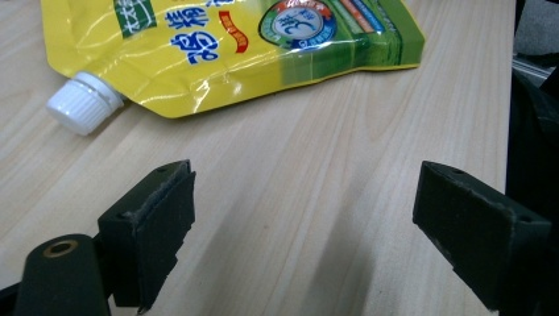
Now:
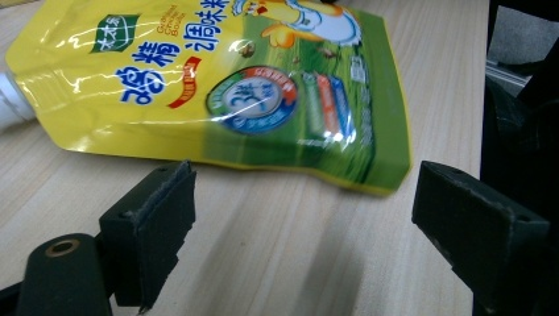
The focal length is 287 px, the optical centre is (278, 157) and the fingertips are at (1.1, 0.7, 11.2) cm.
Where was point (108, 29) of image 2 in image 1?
[127, 11]
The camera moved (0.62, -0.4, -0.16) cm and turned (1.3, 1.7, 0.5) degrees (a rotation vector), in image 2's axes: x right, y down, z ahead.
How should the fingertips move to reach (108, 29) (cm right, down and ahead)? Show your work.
Same point in image 1: (127, 11)
Lens distortion: small, but the point shifts too little to triangulate reliably
Estimated depth: about 14.1 cm
Right of the camera = (x - centre x) * depth / focal length = (108 - 278) * 14.1 / 287 = -8.4 cm
Down from the camera = (y - centre y) * depth / focal length = (29 - 157) * 14.1 / 287 = -6.3 cm
From the fingertips = (right, down, depth) - fingertips = (-8.4, -6.3, 14.1) - (1.1, 0.7, 11.2) = (-9.5, -7.0, 2.9) cm
Between the fingers? no
